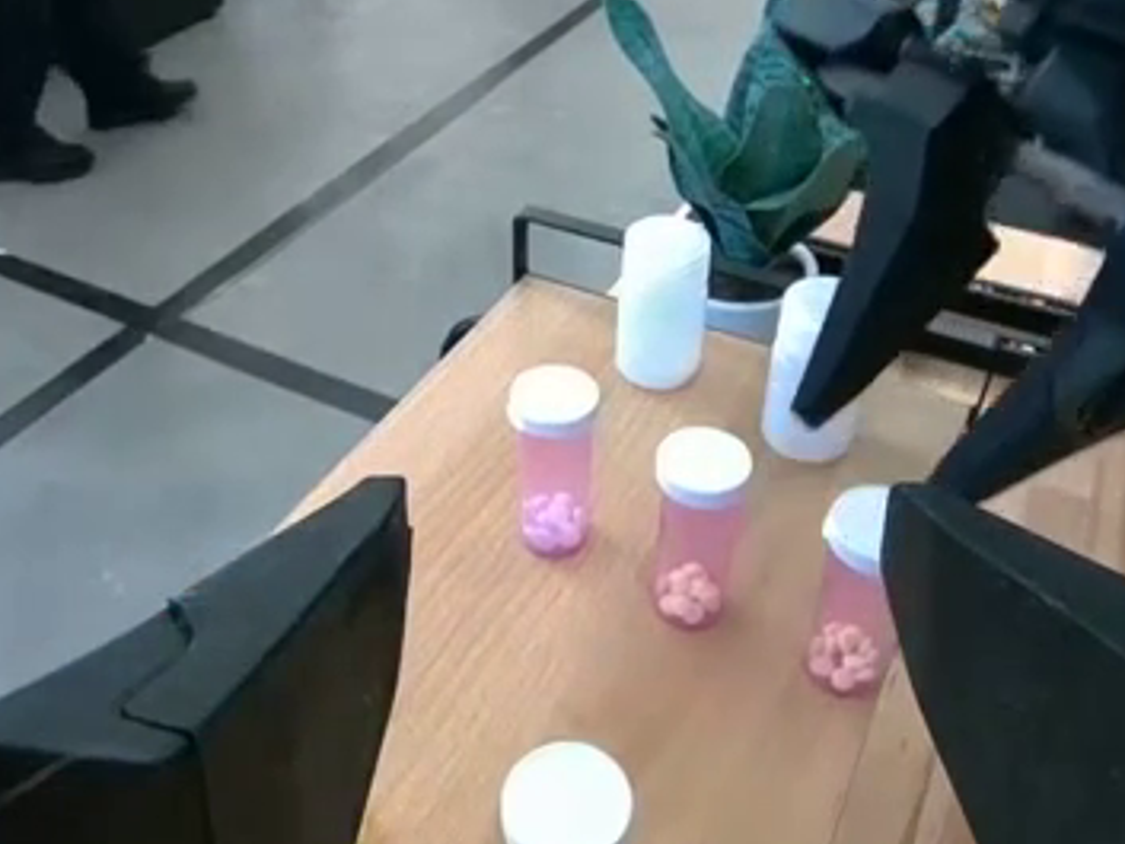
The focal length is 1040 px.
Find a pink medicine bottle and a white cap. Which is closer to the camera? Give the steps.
Pink medicine bottle: at (556, 393), depth ≈ 30.5 cm
White cap: at (562, 807), depth ≈ 20.5 cm
Compare the depths: 20.5 < 30.5
Answer: white cap
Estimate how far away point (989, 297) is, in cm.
67.6
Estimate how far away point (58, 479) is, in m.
1.70
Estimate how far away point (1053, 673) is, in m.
0.08
